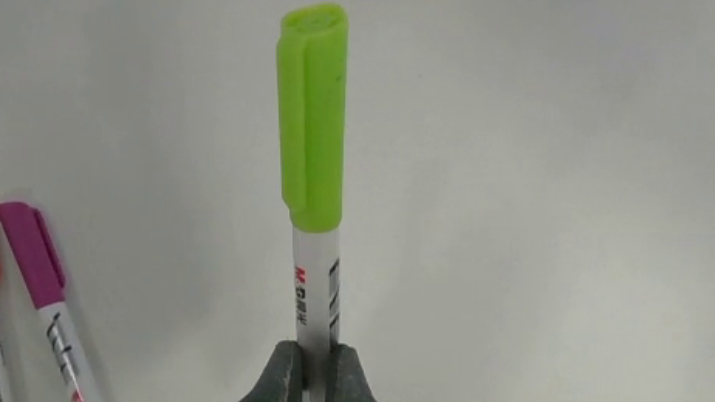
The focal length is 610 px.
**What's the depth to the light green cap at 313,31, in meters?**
0.10

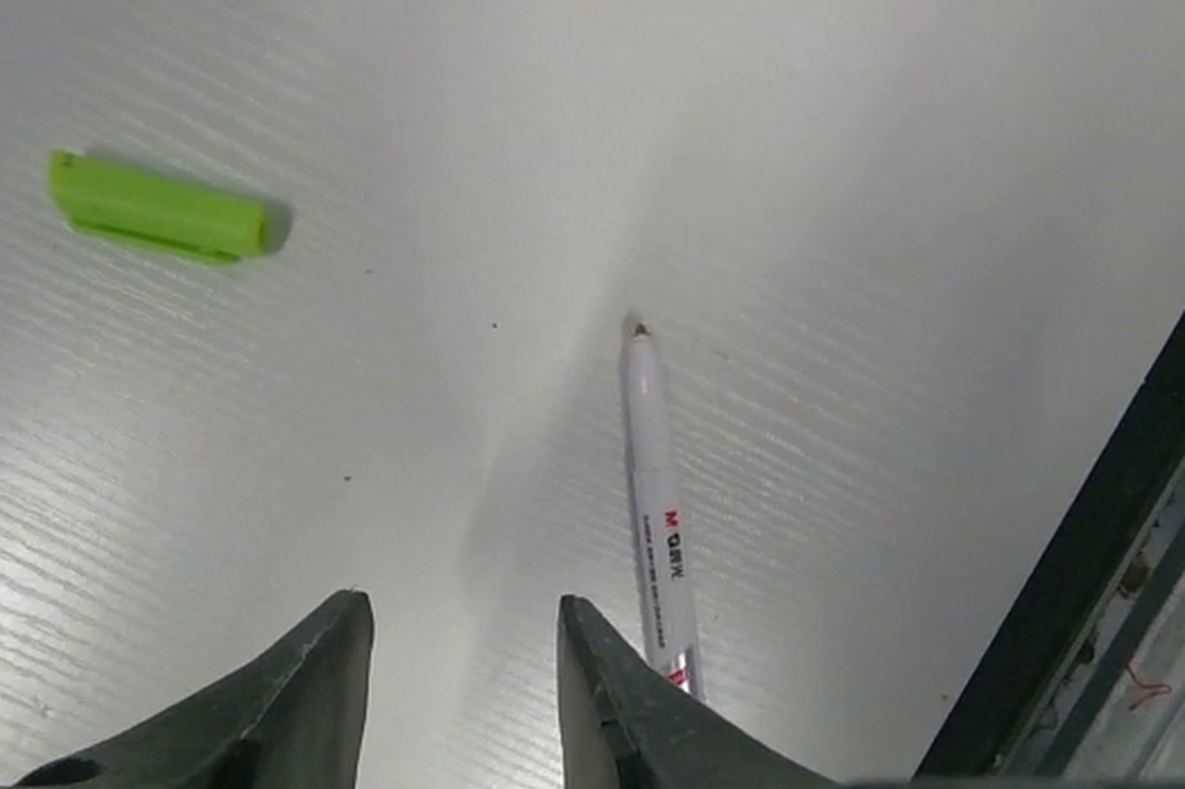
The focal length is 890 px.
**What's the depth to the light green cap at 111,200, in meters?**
0.18

